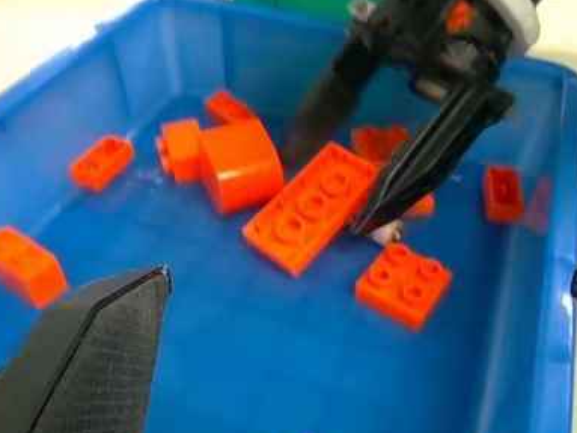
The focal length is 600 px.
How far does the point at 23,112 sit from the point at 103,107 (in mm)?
53

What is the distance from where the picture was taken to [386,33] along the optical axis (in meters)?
0.25

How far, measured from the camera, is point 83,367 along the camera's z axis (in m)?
0.07

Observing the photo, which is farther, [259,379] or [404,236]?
[404,236]

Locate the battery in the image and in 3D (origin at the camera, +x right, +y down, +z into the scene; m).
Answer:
(390,233), at (0.045, 0.007, 0.259)

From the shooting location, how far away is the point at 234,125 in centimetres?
29.1

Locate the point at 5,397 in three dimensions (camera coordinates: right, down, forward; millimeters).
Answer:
(-30, 20, 64)

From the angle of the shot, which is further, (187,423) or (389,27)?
(389,27)

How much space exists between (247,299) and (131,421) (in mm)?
165

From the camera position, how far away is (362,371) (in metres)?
0.22

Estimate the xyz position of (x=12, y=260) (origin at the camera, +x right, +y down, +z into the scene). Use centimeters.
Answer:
(-10.9, 1.8, 24.0)

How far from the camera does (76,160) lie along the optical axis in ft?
0.96

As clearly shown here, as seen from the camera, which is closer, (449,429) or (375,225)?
(449,429)

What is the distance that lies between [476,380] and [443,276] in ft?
0.15

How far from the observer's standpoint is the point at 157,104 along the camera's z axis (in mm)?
343

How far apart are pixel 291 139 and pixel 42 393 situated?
235 mm

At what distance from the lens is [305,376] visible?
0.721 feet

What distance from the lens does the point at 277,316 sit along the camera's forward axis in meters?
0.24
